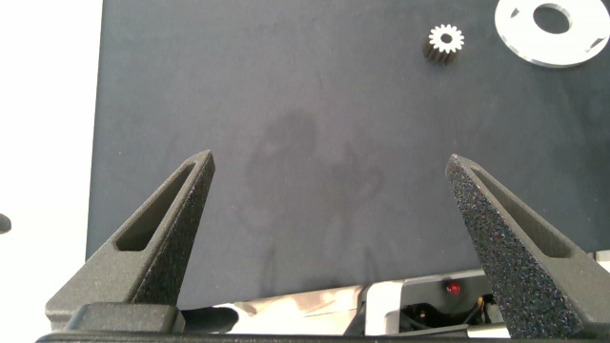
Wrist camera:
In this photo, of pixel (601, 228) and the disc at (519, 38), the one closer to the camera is pixel (601, 228).
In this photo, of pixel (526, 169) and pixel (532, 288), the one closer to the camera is pixel (532, 288).
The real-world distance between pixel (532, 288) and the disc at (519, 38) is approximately 0.447 m.
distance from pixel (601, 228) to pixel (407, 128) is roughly 0.239 m
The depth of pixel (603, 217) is 0.345 m.
